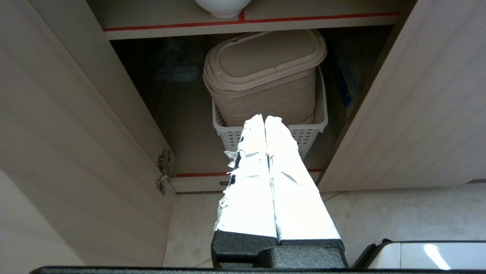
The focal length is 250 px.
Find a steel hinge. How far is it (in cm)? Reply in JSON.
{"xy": [164, 156], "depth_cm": 62.0}
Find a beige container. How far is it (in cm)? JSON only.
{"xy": [259, 76], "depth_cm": 45.8}
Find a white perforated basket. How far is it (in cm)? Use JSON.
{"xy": [304, 132], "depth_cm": 56.0}
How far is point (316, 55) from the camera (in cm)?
46.3
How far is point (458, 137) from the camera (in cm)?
46.5
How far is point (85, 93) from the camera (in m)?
0.339
